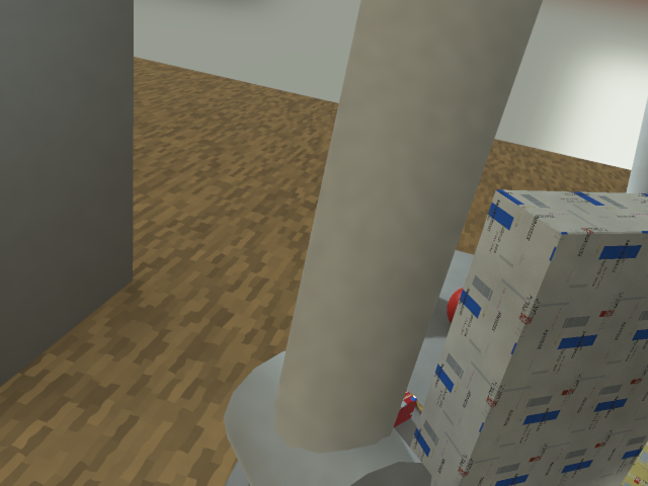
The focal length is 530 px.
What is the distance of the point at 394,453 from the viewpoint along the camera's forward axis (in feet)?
0.962

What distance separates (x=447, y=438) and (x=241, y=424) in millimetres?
145

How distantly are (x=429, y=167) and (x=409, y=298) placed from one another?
6.5 cm

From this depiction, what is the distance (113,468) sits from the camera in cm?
118.0

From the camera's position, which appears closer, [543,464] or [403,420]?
[543,464]

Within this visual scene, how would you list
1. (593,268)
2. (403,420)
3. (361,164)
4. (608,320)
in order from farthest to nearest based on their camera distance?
1. (403,420)
2. (608,320)
3. (593,268)
4. (361,164)

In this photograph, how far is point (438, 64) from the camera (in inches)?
7.99

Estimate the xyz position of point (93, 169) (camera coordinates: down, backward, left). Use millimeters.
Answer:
(-201, -1455, 629)

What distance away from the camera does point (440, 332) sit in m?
0.713

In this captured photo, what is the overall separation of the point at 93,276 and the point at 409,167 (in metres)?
1.557

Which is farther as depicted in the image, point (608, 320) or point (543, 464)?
point (543, 464)

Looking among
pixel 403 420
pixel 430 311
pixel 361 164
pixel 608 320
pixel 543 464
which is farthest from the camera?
pixel 403 420

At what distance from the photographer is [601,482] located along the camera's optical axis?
0.435m

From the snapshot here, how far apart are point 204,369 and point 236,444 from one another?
122.3cm

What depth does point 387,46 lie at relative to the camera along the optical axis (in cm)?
20.8

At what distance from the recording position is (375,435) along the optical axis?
0.292m

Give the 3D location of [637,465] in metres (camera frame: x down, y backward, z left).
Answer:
(0.214, -0.514, -0.302)

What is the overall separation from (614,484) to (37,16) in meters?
1.288

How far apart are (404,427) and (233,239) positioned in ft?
5.720

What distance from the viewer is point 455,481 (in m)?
0.364

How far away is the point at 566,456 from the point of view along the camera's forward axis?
0.393 m

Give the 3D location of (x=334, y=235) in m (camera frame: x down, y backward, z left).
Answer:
(-0.004, -0.248, -0.005)

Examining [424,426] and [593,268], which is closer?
[593,268]
